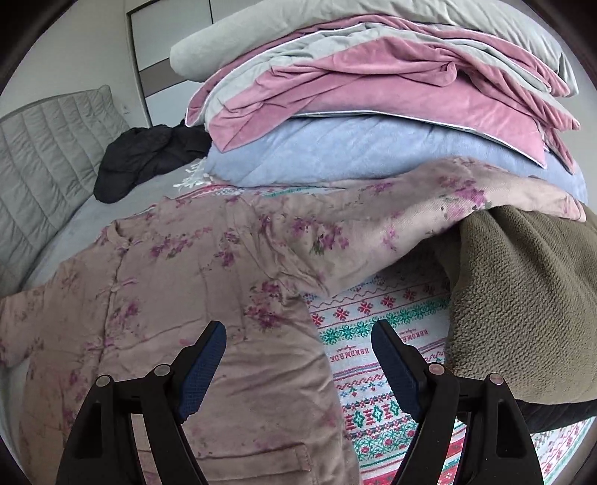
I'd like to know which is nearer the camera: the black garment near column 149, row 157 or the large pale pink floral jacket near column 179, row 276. The large pale pink floral jacket is nearer.
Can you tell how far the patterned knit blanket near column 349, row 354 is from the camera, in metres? 0.207 m.
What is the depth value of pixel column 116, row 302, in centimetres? Its depth is about 25.3 cm.
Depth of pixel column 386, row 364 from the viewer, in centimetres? Estimated at 8.9 cm.
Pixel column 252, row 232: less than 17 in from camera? Yes
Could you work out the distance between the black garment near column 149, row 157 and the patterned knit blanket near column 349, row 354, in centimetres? Around 82.9 cm, point to point.
